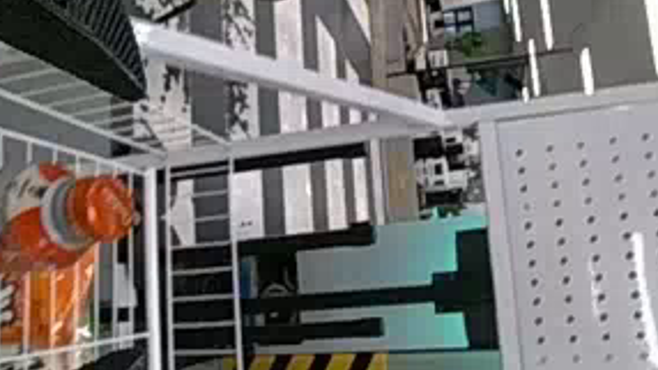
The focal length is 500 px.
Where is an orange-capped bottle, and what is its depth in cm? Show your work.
Pixel: (19, 221)
Opposite edges: (24, 170), (34, 269)
Apparent size = √((34 − 24)² + (269 − 170)²) = 100 px
Actual size ≈ 5.6 cm
Depth = focal length × actual size ÷ apparent size = 500 × 5.6 ÷ 100 = 28.0 cm
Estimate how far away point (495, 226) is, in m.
0.429
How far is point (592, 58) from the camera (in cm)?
554.2
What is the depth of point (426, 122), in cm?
43.6
